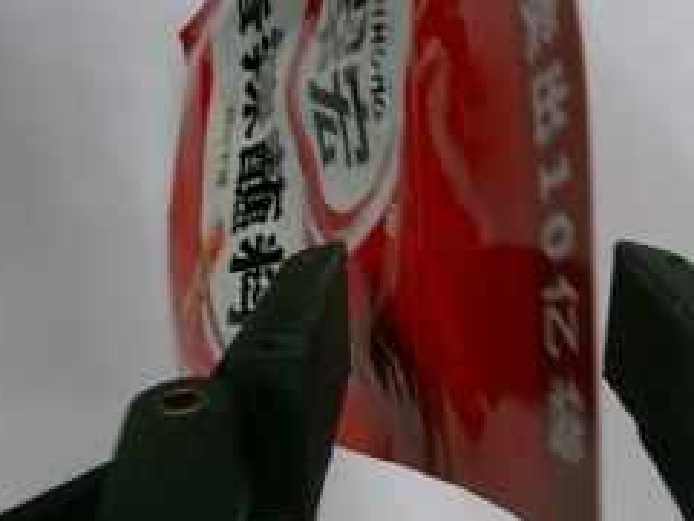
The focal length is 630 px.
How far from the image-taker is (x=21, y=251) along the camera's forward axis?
27.8cm

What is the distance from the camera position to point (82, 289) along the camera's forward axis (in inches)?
10.65

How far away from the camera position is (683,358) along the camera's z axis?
0.242 ft

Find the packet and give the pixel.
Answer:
(395, 122)

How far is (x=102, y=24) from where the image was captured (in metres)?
0.331

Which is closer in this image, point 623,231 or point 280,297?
point 280,297

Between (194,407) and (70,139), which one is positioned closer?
(194,407)

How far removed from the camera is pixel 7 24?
1.080 feet

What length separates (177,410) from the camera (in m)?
0.073

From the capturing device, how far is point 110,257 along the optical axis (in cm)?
27.6

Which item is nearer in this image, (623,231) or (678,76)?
(623,231)

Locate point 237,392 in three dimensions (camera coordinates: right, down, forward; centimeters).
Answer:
(-1.2, 1.5, 7.5)

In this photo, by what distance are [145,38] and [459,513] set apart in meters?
0.268

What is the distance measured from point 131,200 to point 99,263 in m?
0.032

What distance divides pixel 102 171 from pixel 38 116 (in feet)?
0.144

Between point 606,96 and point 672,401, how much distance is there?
28.1 cm

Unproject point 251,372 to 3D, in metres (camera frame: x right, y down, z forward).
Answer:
(-0.011, 0.013, 0.075)

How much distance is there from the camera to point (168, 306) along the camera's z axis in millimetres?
267
